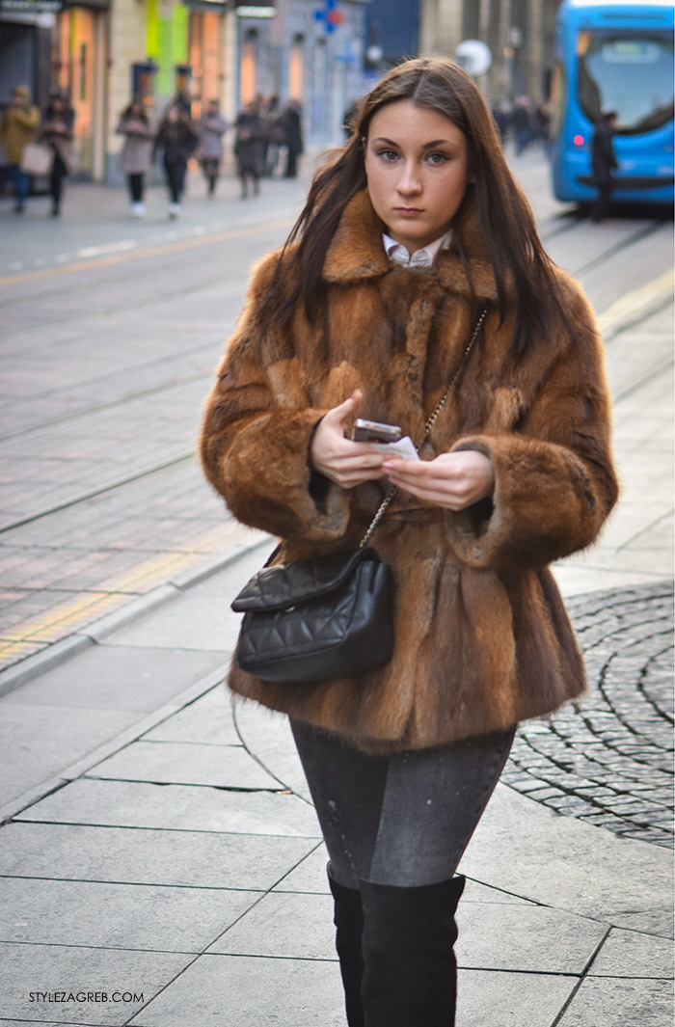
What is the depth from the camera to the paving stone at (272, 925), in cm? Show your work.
Edge pixels: (208, 948), (335, 953)
Physical size across the view ≈ 30.9 cm
Size in pixels = sqrt((335 - 208)^2 + (953 - 948)^2) = 127 px
Focal length ≈ 2980 px
Depth = focal length * physical size / size in pixels = 2980 * 30.9 / 127 = 725.1 cm
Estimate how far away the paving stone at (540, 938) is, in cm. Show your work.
Edge pixels: (456, 917), (603, 936)
Physical size across the view ≈ 35.8 cm
Size in pixels = sqrt((603 - 456)^2 + (936 - 917)^2) = 148 px
Depth = focal length * physical size / size in pixels = 2980 * 35.8 / 148 = 720.8 cm
